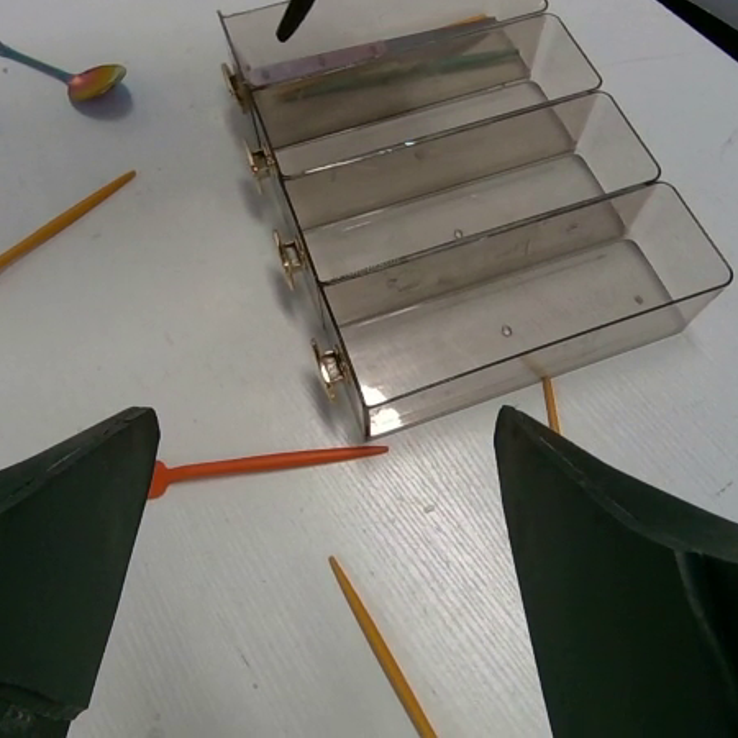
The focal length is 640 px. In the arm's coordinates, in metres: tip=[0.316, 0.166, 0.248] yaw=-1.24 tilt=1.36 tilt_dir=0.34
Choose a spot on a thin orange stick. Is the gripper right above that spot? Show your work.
Thin orange stick: at (287, 460)
Going straight down, the gripper lands at: (346, 572)
Offset right in the image ≈ -0.036 m
Offset up in the image ≈ 0.064 m
Image right, in the arm's axes = (cos(yaw), sin(yaw)) = (cos(-1.24), sin(-1.24)) = (0.325, -0.946)
Image up, in the arm's axes = (-sin(yaw), cos(yaw)) = (0.946, 0.325)
Move = offset right × image right + offset up × image up = -0.036 × (0.325, -0.946) + 0.064 × (0.946, 0.325) = (0.049, 0.055) m
New position = tip + move = (0.316, 0.166) + (0.049, 0.055) = (0.365, 0.221) m
Distance to move = √(0.049² + 0.055²) = 0.074 m
Lined up (within 0.02 m)? 0.074 ≥ 0.02, so no
